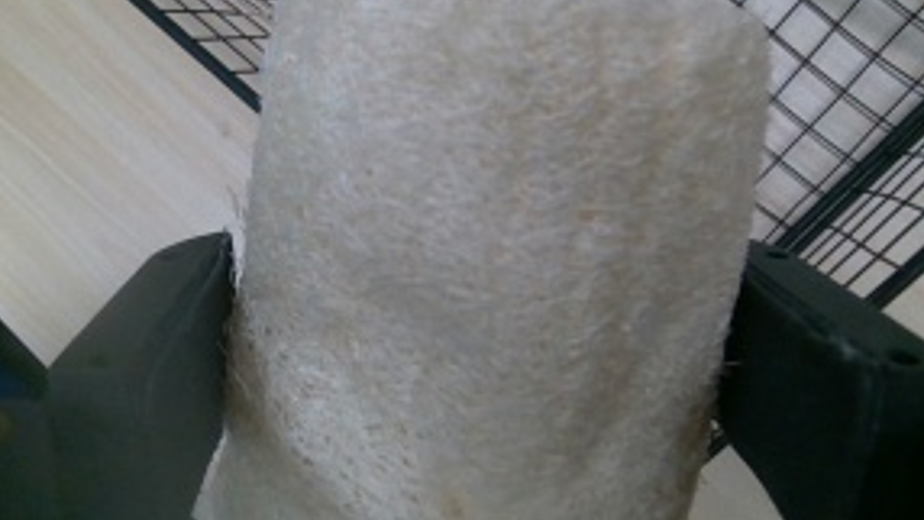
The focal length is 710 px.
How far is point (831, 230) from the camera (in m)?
0.209
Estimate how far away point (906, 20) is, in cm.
19.4
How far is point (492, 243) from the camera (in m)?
0.066
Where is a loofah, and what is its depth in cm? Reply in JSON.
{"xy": [476, 269], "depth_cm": 6.7}
